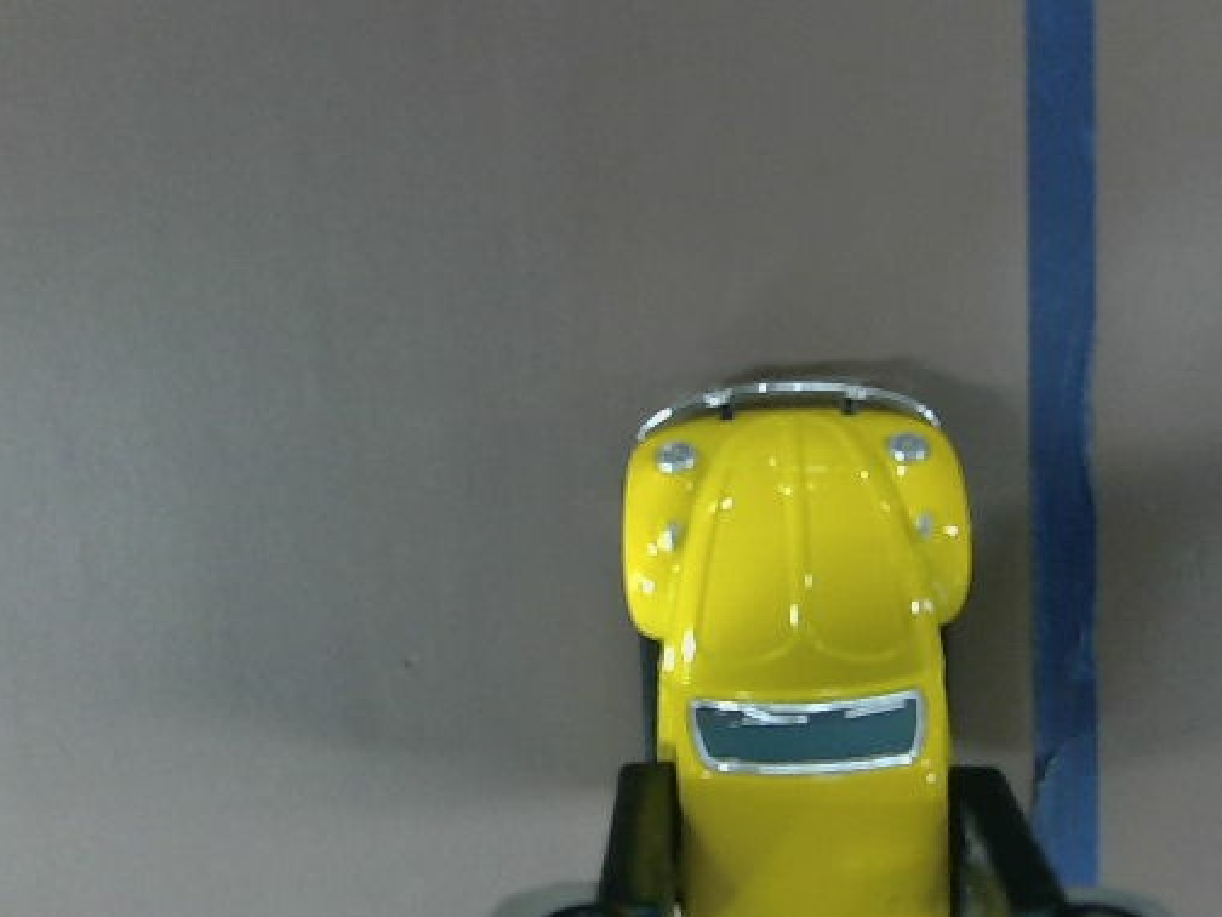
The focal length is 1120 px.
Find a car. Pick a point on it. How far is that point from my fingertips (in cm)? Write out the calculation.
Where the fingertips would meet: pixel (809, 834), depth ≈ 16.0 cm
Car: pixel (798, 537), depth ≈ 14.7 cm
Ahead = object depth - fingertip depth = 14.7 - 16.0 = -1.3 cm
Right of the fingertips ≈ -0.2 cm
Down from the fingertips ≈ -4.4 cm
Straight-line distance = √(ahead² + right² + down²) = √((-1.3)² + (-0.2)² + (-4.4)²) = 4.6 cm
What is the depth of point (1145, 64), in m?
0.16
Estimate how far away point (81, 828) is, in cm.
17.5
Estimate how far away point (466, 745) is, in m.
0.17
